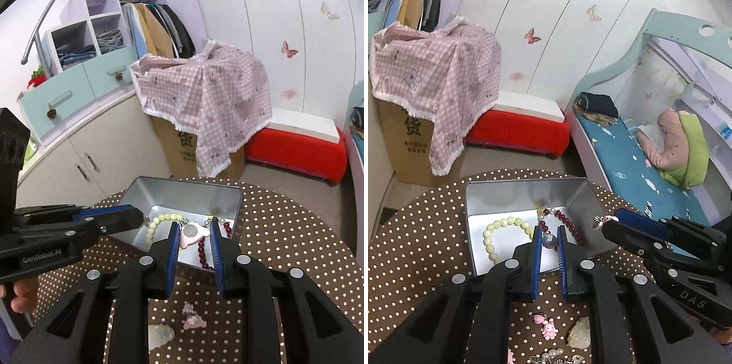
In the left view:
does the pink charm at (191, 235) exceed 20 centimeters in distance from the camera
Nope.
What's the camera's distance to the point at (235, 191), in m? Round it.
0.18 meters.
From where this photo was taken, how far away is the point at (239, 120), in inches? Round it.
34 inches.
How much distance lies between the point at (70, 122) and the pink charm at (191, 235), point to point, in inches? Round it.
36 inches.
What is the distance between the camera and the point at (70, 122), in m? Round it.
0.72 meters.
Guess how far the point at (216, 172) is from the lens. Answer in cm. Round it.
81 centimeters.
